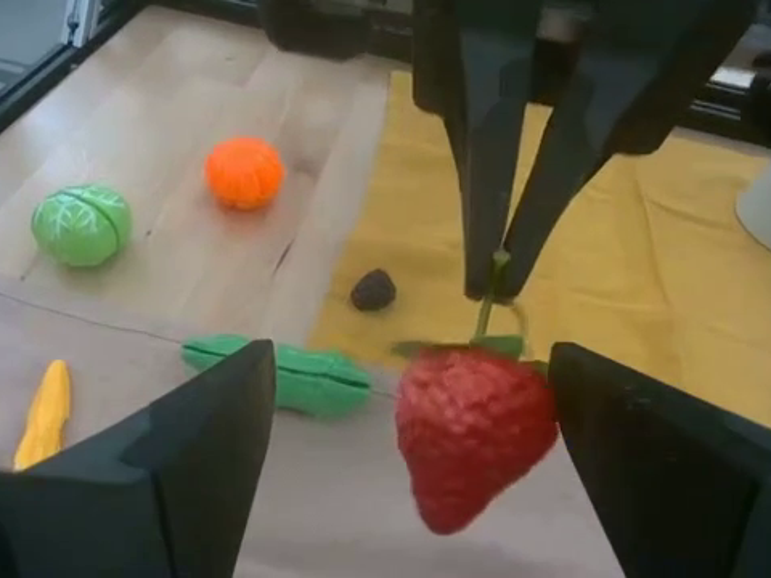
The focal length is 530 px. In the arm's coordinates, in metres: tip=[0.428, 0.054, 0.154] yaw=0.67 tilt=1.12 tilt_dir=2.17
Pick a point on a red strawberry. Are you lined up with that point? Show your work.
Red strawberry: pixel (477, 426)
Going straight down, the gripper lands at: (401, 375)
Gap right in the picture ≈ 0.010 m
Gap up in the picture ≈ -0.017 m
Picture right, in the arm's axes = (cos(yaw), sin(yaw)) = (cos(0.67), sin(0.67)) = (0.784, 0.621)
Picture up, in the arm's axes = (-sin(yaw), cos(yaw)) = (-0.621, 0.784)
Move = gap right · picture right + gap up · picture up = 0.010 · (0.784, 0.621) + (-0.017) · (-0.621, 0.784) = (0.018, -0.007) m
Goal = tip + move = (0.428, 0.054) + (0.018, -0.007) = (0.446, 0.047) m
Distance to move = √(0.018² + (-0.007)²) = 0.019 m
Lined up (within 0.02 m)? 0.019 < 0.02, so yes
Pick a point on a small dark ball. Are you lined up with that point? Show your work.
Small dark ball: pixel (375, 291)
Going straight down, the gripper lands at: (401, 375)
Gap right in the picture ≈ 0.024 m (as if seen from straight overhead; perspective puts the point's pixel left of the landing spot)
Gap up in the picture ≈ 0.151 m
Picture right, in the arm's axes = (cos(yaw), sin(yaw)) = (cos(0.67), sin(0.67)) = (0.784, 0.621)
Picture up, in the arm's axes = (-sin(yaw), cos(yaw)) = (-0.621, 0.784)
Move = gap right · picture right + gap up · picture up = 0.024 · (0.784, 0.621) + 0.151 · (-0.621, 0.784) = (-0.075, 0.133) m
Goal = tip + move = (0.428, 0.054) + (-0.075, 0.133) = (0.353, 0.187) m
Distance to move = √((-0.075)² + 0.133²) = 0.153 m
Lined up (within 0.02 m)? 0.153 ≥ 0.02, so no
